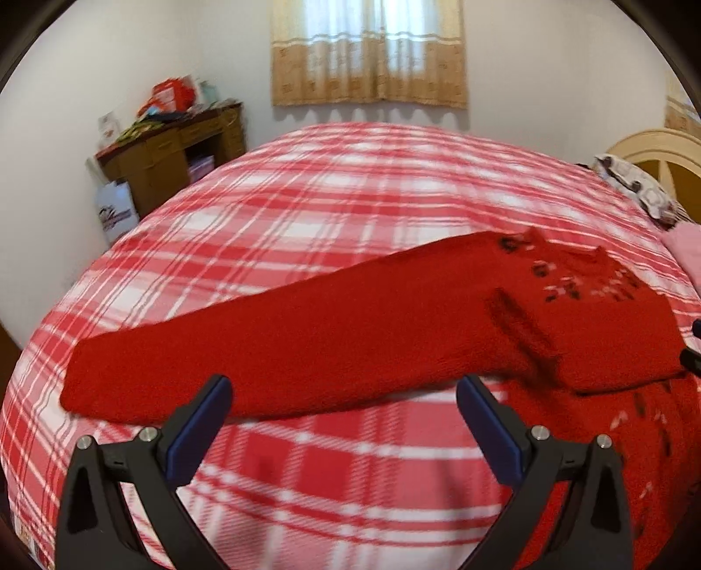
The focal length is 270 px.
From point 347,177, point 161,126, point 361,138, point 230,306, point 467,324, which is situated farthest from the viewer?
point 161,126

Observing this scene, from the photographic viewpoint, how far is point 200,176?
1.641 m

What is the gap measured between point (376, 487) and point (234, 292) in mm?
216

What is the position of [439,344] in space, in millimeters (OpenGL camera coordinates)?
(74, -35, -191)

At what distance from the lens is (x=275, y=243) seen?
12.60 inches

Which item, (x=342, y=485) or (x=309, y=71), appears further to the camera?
(x=309, y=71)

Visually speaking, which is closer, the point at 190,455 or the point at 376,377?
the point at 190,455

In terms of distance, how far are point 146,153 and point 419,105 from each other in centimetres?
190.8

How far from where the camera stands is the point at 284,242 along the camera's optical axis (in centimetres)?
32.2

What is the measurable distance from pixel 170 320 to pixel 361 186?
0.369 meters

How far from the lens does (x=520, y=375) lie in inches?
6.33

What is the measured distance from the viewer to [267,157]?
0.626 metres

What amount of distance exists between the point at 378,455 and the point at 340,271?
175 mm

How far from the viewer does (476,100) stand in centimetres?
141.6

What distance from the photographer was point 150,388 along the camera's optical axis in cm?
16.6

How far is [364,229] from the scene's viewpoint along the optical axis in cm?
33.6

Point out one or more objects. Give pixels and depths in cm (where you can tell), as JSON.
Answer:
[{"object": "cream headboard", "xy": [657, 148]}, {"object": "red plaid bed cover", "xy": [332, 210], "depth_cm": 37.6}, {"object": "pink cloth", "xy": [683, 245]}, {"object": "patterned pillow", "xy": [644, 193]}, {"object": "wooden desk", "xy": [175, 158], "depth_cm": 128.2}, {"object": "curtained window", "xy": [368, 52]}]

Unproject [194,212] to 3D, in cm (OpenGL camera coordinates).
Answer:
(-25.3, 14.6, -39.0)
